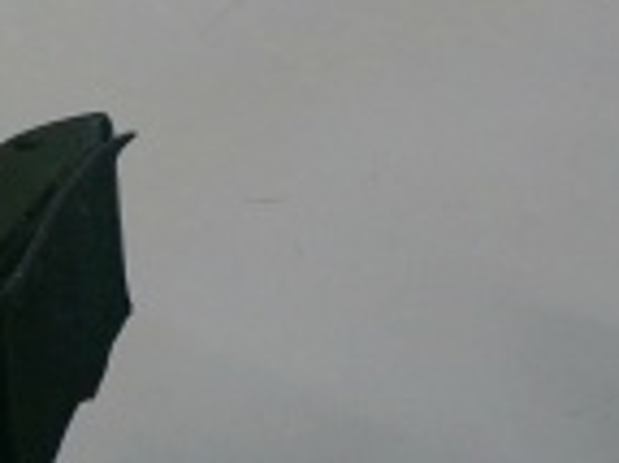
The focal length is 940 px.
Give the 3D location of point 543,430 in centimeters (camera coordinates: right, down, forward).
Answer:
(3.8, 3.2, 15.3)

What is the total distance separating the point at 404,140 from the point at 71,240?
137 mm

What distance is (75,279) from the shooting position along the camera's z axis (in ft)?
0.289

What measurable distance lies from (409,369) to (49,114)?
126 mm

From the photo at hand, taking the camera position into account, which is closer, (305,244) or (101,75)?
(305,244)

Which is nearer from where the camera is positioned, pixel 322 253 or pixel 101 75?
pixel 322 253

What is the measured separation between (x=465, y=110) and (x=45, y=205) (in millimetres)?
150

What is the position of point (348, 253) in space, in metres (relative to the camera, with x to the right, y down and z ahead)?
(0.008, 0.004, 0.189)

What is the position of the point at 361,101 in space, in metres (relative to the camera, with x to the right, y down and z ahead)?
(0.013, -0.032, 0.226)

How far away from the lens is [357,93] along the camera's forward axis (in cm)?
23.0

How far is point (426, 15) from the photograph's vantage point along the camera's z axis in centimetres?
25.2

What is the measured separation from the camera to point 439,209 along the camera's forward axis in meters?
0.195

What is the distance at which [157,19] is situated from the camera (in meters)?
0.271

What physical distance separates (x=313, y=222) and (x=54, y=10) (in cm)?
13.5

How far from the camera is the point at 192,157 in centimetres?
22.0

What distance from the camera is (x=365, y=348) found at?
0.172m

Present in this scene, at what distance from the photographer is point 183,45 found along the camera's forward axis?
25.8 centimetres

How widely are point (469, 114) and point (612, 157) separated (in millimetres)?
35

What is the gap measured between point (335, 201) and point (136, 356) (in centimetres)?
5.3

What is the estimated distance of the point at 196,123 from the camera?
0.757 ft
